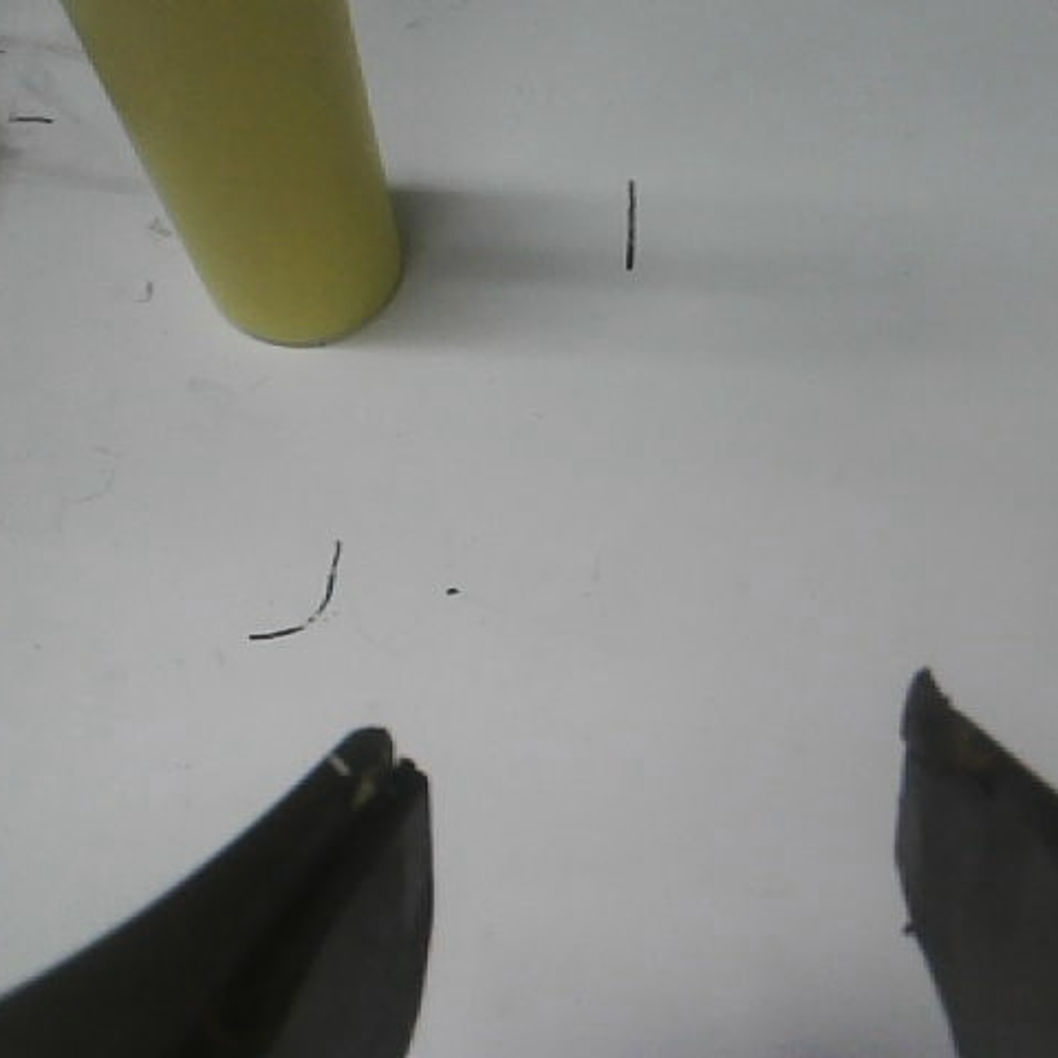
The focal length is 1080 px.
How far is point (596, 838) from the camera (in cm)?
28.6
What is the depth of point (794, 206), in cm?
38.3
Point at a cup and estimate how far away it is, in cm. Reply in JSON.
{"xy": [239, 100], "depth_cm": 25.3}
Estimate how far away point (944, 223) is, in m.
0.383
